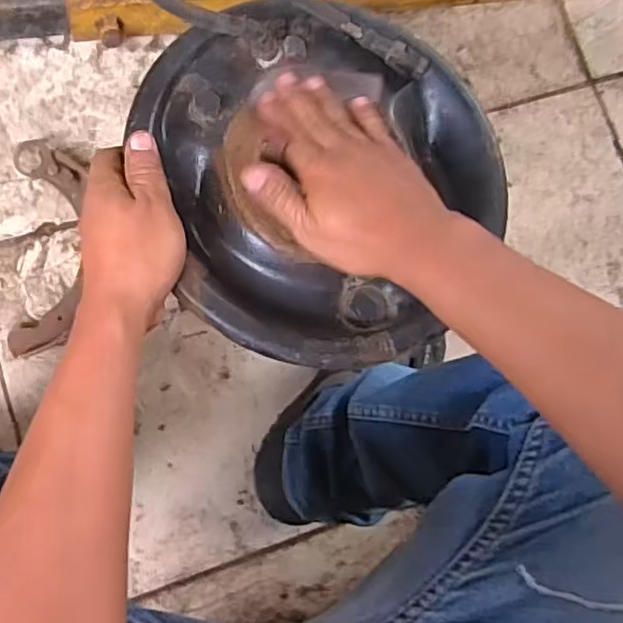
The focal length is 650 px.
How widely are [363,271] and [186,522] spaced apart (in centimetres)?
43.5

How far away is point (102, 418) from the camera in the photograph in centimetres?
32.5

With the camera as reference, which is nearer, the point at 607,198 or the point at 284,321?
the point at 284,321

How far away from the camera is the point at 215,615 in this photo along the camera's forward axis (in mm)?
713

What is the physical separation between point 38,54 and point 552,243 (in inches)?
26.44

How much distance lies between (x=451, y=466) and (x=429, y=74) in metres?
0.30

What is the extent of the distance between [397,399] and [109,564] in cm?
30.7

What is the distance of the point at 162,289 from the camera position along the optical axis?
1.226 ft

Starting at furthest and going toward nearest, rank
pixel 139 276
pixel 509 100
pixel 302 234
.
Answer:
pixel 509 100 → pixel 302 234 → pixel 139 276

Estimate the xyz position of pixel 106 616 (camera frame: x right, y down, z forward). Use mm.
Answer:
(-94, 134, 294)

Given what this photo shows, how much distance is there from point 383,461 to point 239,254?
0.24m

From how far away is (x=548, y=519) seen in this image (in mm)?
398

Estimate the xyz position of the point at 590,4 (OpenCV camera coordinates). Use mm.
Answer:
(362, -412, 877)

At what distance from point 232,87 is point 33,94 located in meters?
0.37

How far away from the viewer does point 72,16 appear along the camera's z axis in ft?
1.85

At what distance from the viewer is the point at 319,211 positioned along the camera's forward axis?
0.40 meters

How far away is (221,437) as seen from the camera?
72.2cm

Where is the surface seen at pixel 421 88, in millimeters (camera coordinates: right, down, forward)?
(80, -173, 494)

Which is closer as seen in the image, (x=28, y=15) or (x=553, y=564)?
(x=553, y=564)

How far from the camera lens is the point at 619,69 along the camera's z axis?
2.902ft

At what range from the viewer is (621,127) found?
2.876 feet

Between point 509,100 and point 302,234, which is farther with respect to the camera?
point 509,100

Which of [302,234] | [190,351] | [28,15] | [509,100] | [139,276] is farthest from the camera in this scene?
[509,100]
